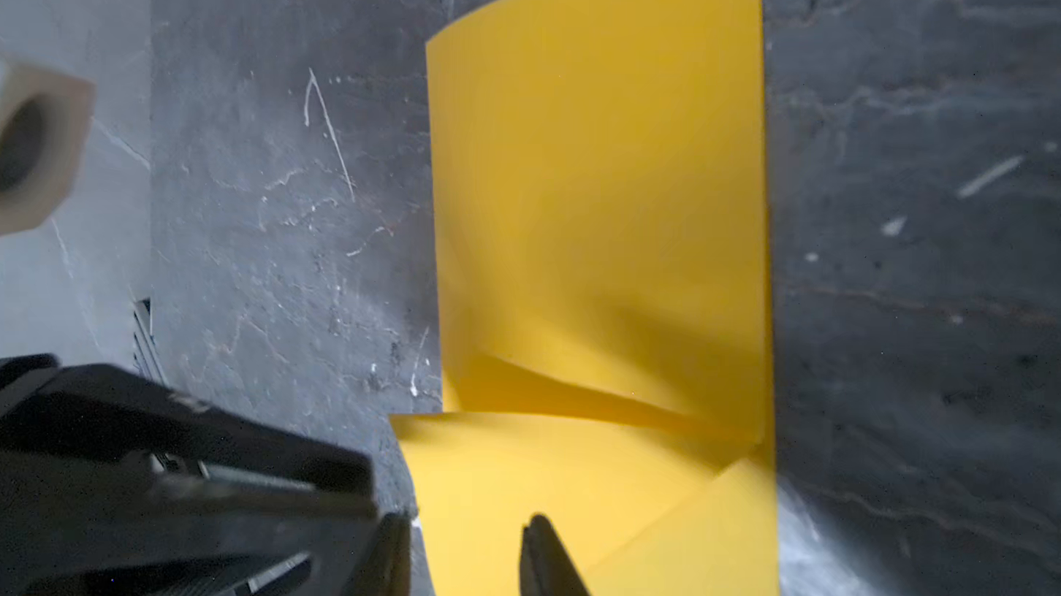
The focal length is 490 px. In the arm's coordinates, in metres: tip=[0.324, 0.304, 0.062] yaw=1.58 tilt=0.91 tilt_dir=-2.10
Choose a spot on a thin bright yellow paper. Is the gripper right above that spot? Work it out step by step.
Thin bright yellow paper: pixel (595, 85)
Going straight down, the gripper lands at: (602, 453)
Offset right in the image ≈ -0.001 m
Offset up in the image ≈ 0.089 m
Image right, in the arm's axes = (cos(yaw), sin(yaw)) = (cos(1.58), sin(1.58)) = (-0.009, 1.000)
Image up, in the arm's axes = (-sin(yaw), cos(yaw)) = (-1.000, -0.009)
Move = offset right × image right + offset up × image up = -0.001 × (-0.009, 1.000) + 0.089 × (-1.000, -0.009) = (-0.089, -0.002) m
Target = tip + move = (0.324, 0.304) + (-0.089, -0.002) = (0.235, 0.302) m
Distance to move = √((-0.089)² + (-0.002)²) = 0.089 m
Lined up (within 0.02 m)? 0.089 ≥ 0.02, so no
